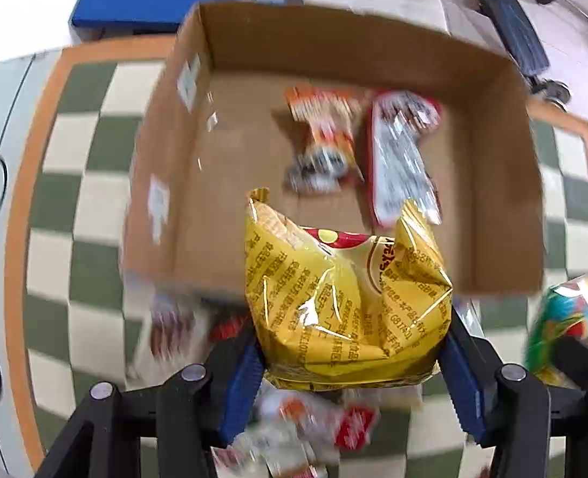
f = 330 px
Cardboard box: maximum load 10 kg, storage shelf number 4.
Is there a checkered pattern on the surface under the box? Yes, there is.
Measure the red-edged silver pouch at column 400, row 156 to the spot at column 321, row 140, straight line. roughly 3.2 inches
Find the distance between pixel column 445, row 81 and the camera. roughly 12.0 inches
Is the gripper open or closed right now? The gripper is partly open, with its jaws closed around a package.
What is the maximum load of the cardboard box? The cardboard box has a maximum load of 10 kg.
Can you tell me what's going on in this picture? A gripper holds a shiny yellow package in front of an open cardboard box with a couple of packets inside, on a green-and-white checkered surface with more packets scattered around.
